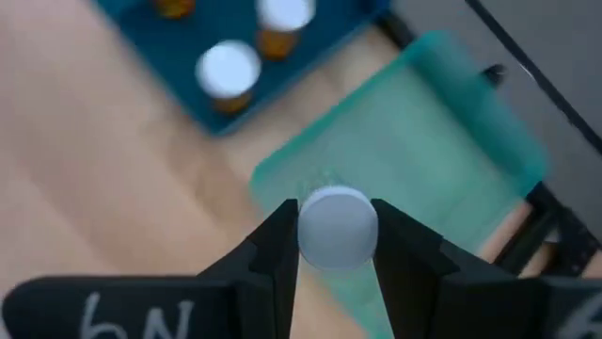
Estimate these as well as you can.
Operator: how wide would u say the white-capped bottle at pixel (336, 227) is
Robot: 2.4 centimetres
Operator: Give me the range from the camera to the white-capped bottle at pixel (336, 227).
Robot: 9.2 centimetres
